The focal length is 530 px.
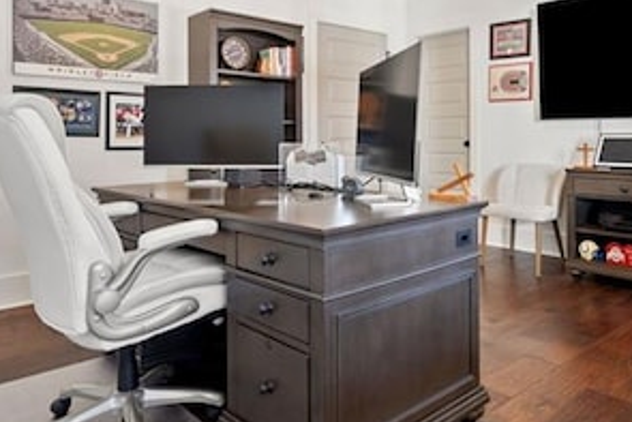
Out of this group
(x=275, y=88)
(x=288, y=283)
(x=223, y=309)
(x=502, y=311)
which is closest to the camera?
(x=288, y=283)

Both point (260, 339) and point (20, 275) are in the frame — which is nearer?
point (260, 339)

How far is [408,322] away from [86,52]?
2.96 m

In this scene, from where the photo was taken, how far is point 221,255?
1977mm

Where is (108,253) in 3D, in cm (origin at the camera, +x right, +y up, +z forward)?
(-60, -11, 169)

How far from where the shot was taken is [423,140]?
5.49m

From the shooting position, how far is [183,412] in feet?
7.16

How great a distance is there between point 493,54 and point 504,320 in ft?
8.62

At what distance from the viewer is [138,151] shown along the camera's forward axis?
391cm

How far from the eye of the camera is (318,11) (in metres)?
4.77

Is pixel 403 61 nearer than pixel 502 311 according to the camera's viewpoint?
Yes

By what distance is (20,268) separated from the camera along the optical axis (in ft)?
11.7

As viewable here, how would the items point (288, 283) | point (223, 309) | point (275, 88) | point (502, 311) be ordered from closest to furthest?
point (288, 283) < point (223, 309) < point (275, 88) < point (502, 311)

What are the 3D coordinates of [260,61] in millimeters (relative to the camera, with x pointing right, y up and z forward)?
(-436, 1257, 4320)

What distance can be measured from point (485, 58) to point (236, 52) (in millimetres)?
2243

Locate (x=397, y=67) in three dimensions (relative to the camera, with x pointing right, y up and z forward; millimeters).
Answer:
(308, 534, 1876)

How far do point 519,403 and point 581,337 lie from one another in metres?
0.81

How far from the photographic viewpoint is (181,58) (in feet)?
13.2

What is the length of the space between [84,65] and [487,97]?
327cm

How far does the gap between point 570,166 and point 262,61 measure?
263cm

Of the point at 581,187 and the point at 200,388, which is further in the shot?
the point at 581,187

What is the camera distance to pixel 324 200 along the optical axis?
2.05 meters

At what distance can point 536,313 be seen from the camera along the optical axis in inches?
119
